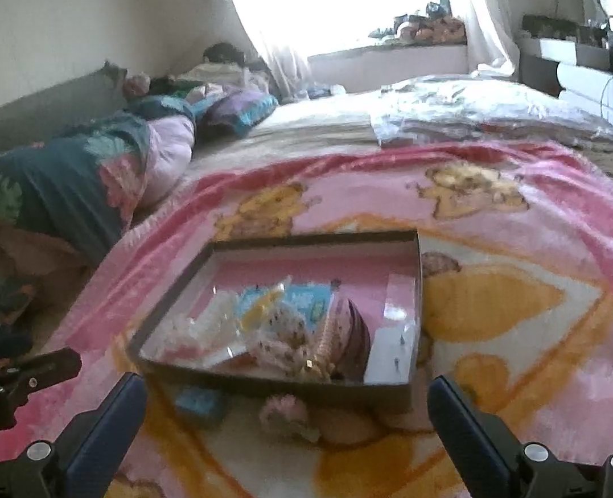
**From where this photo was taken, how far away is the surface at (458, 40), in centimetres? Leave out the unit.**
224.5

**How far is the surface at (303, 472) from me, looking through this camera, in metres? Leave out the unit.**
0.227

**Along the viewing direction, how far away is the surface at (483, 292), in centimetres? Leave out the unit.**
34.7

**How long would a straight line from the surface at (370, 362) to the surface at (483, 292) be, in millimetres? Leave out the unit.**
158

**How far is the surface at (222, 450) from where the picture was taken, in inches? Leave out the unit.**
10.0

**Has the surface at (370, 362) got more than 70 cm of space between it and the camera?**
No.

